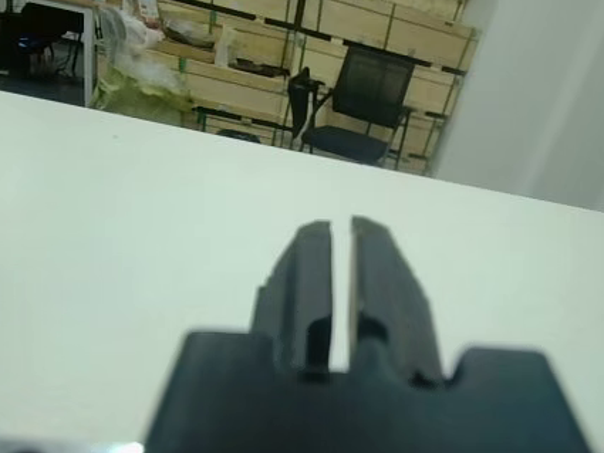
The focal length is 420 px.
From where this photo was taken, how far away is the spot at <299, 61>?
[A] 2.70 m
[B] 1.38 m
[A] 2.70 m
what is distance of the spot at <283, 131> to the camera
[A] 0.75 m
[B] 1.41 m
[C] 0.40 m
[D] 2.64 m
[D] 2.64 m
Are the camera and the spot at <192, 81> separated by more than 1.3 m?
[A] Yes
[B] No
[A] Yes
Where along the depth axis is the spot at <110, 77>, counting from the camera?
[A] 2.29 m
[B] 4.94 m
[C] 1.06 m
[A] 2.29 m
